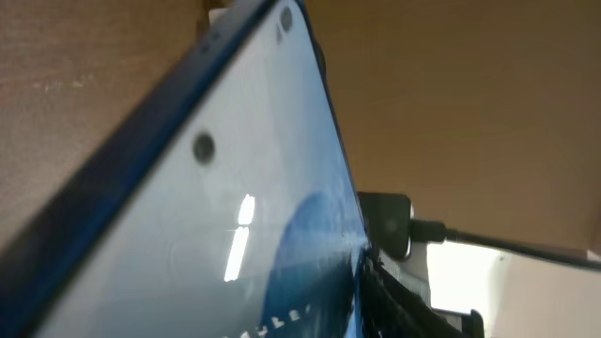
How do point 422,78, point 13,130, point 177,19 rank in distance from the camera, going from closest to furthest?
point 13,130 → point 177,19 → point 422,78

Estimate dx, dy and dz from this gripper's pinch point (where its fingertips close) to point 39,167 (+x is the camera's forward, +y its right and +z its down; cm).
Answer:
(14.7, -20.9, -3.5)

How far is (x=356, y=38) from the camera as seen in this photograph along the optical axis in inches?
30.18

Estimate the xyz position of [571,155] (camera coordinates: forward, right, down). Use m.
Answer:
(0.717, 0.642, -0.034)

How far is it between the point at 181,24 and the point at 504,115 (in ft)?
2.394

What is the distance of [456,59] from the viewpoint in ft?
2.334

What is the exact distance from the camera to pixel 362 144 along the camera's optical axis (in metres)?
0.875

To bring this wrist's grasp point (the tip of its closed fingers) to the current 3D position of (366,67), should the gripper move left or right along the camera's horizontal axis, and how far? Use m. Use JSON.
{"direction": "right", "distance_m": 0.170}

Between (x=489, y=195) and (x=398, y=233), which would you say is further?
(x=489, y=195)

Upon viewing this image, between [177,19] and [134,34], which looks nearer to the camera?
[134,34]

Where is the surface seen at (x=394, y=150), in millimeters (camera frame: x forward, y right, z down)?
(851, 262, -53)

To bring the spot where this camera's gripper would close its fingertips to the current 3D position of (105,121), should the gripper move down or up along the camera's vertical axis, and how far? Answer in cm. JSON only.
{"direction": "up", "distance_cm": 8.1}

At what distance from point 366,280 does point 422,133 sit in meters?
0.798

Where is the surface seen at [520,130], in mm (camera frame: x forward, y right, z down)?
(731, 531, -93)

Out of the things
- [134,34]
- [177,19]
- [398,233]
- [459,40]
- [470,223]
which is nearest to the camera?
[398,233]

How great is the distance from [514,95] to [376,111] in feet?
1.043

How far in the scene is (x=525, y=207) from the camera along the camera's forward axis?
803mm

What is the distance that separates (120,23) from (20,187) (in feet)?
0.593

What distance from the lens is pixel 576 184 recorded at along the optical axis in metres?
0.740

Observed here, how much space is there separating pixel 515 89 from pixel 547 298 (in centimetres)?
249.8

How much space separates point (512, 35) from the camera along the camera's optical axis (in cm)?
65.9

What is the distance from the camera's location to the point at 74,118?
266 millimetres

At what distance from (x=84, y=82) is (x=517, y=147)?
872 millimetres

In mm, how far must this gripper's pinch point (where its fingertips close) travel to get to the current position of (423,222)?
139

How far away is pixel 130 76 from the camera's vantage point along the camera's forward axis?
0.320 m

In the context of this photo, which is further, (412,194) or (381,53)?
(412,194)

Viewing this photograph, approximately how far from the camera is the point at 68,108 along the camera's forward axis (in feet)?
0.854
